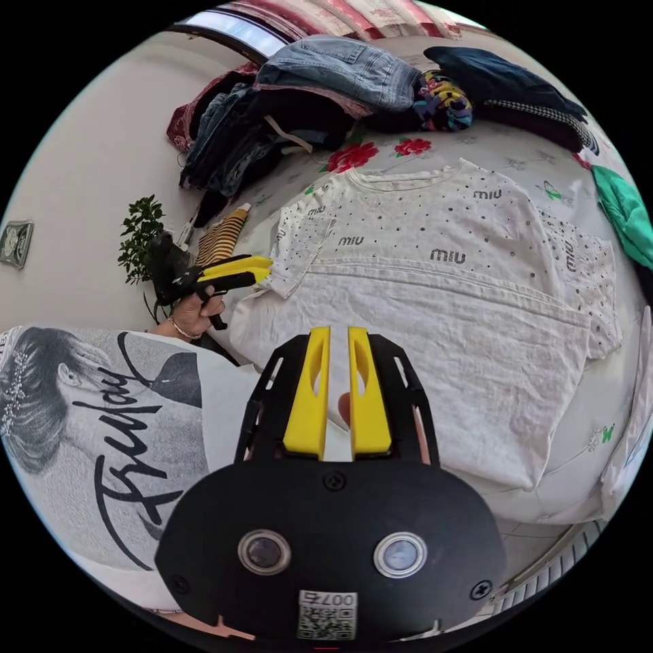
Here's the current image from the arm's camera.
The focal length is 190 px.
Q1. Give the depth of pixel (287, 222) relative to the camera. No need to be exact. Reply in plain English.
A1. Roughly 388 mm from the viewpoint.

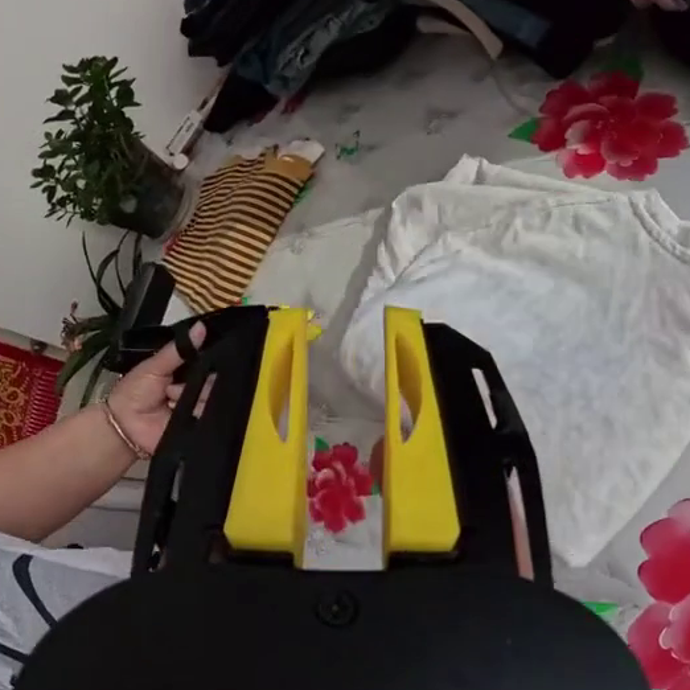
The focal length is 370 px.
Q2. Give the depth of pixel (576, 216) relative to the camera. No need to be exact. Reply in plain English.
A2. Roughly 238 mm from the viewpoint.

